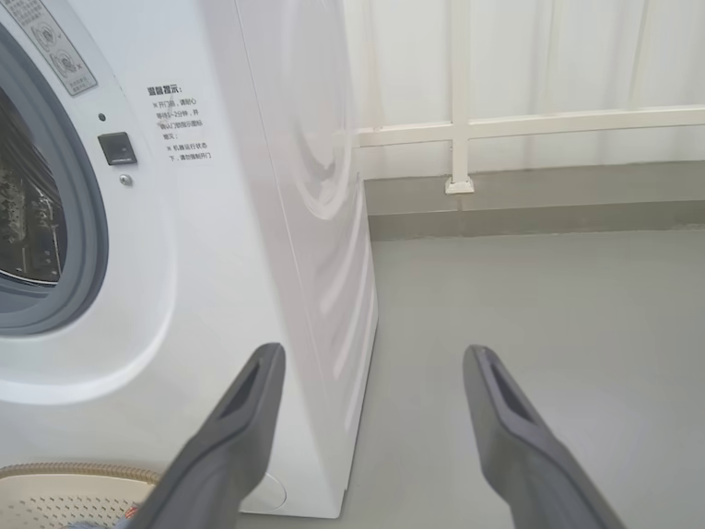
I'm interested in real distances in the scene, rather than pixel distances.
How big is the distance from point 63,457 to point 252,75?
0.500m

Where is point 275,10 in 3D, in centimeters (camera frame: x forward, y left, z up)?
(38.1, 6.1, 19.9)

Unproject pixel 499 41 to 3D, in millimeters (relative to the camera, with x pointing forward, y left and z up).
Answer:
(1139, -351, 530)

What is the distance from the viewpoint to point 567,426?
618mm

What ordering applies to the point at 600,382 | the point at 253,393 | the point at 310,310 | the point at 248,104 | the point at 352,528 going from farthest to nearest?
the point at 600,382 → the point at 352,528 → the point at 310,310 → the point at 248,104 → the point at 253,393

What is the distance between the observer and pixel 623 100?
1.138 m

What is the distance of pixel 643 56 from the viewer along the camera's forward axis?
106.1 centimetres

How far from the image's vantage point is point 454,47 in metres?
1.107

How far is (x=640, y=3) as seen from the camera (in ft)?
3.434

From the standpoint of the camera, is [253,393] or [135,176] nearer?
[253,393]

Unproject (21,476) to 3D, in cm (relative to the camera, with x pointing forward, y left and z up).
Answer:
(49.9, 39.0, -24.7)

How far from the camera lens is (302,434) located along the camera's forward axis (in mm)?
436

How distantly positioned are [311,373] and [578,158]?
1.165 m

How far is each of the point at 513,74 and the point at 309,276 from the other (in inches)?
38.20

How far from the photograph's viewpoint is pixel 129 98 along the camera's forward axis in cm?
29.9

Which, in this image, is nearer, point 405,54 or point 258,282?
point 258,282

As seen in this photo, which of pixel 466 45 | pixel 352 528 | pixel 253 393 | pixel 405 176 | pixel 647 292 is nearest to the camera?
pixel 253 393

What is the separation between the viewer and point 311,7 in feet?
1.606

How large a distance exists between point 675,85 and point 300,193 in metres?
1.122

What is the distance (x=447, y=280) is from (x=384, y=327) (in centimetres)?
21.3

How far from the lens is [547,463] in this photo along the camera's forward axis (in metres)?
0.070

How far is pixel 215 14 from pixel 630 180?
1.198 metres

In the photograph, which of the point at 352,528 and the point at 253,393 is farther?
the point at 352,528
